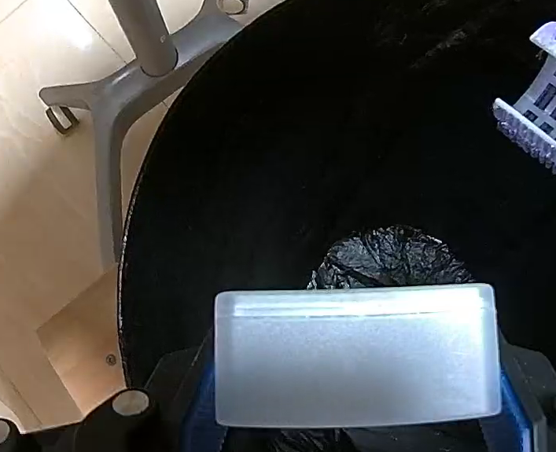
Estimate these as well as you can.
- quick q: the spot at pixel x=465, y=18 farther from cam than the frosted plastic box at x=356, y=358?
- yes
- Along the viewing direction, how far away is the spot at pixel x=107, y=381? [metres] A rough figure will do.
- approximately 0.36 m
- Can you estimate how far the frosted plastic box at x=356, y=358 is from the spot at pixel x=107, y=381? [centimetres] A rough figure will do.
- approximately 33 cm
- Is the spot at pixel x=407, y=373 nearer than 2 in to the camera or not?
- no
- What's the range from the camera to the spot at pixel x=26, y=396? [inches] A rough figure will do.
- approximately 31 in
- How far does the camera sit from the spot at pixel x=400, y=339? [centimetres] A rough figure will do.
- approximately 8 cm
